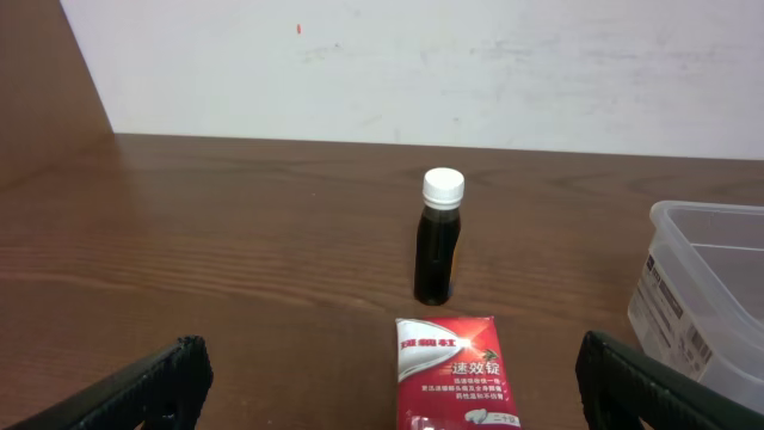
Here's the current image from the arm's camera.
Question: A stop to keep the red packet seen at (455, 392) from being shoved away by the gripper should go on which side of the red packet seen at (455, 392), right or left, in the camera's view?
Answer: right

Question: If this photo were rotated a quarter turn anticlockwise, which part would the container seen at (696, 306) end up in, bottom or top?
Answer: top

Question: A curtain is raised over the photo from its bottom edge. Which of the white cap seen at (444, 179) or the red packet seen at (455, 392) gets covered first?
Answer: the red packet

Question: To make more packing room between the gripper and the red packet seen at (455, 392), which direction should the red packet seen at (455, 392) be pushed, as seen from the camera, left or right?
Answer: right

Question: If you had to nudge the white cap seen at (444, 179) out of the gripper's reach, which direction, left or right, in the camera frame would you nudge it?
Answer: right

